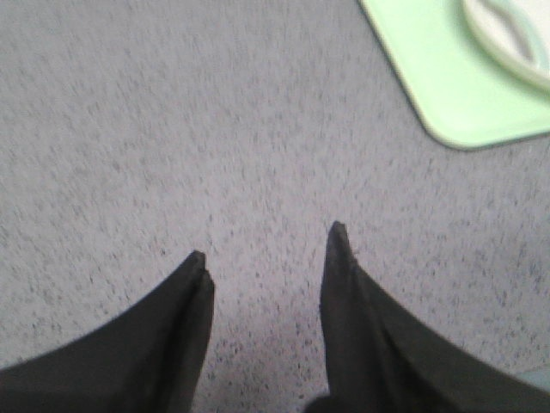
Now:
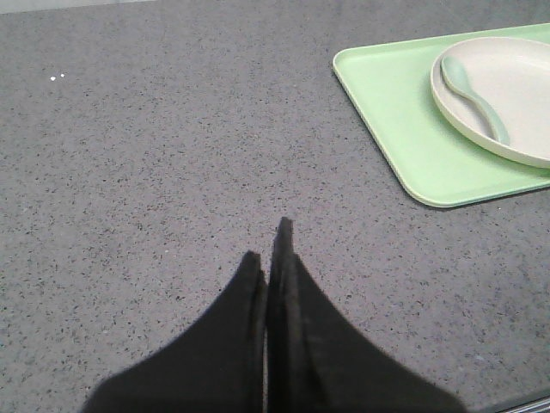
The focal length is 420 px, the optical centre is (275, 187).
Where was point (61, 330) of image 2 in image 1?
[30, 289]
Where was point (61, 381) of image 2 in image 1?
[33, 347]
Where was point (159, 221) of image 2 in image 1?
[139, 161]
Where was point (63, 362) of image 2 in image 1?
[34, 326]
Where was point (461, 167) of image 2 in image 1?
[490, 99]
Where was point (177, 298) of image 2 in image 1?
[162, 252]
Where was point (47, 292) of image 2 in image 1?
[12, 244]
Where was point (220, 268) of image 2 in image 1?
[210, 217]
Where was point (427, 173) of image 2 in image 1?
[451, 106]
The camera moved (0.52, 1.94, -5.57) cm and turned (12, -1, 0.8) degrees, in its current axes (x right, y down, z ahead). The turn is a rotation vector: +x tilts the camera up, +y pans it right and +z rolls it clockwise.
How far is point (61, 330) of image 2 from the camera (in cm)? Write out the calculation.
Match in image 1: (30, 289)
Lens distortion: small
Corrected for the turn = (30, 289) rotated by (-12, 1, -0.8) degrees = (23, 391)
Disparity in y = 391 - 330 = 61 px
Pixels from centre = 391 - 187 = 204 px
Depth = (focal length · move down - pixels from centre · move ahead) / disparity = (420 · 1.94 - 204 · (-5.57)) / 61 = (814.8 - (-1136.28)) / 61 = 1951.08 / 61 = 32.0 cm
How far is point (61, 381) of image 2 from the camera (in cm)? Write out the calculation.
Match in image 1: (33, 347)
Lens distortion: small
Corrected for the turn = (33, 347) rotated by (-12, 1, -0.8) degrees = (19, 460)
Disparity in y = 460 - 381 = 79 px
Pixels from centre = 460 - 187 = 273 px
Depth = (focal length · move down - pixels from centre · move ahead) / disparity = (420 · 1.94 - 273 · (-5.57)) / 79 = (814.8 - (-1520.61)) / 79 = 2335.41 / 79 = 29.6 cm
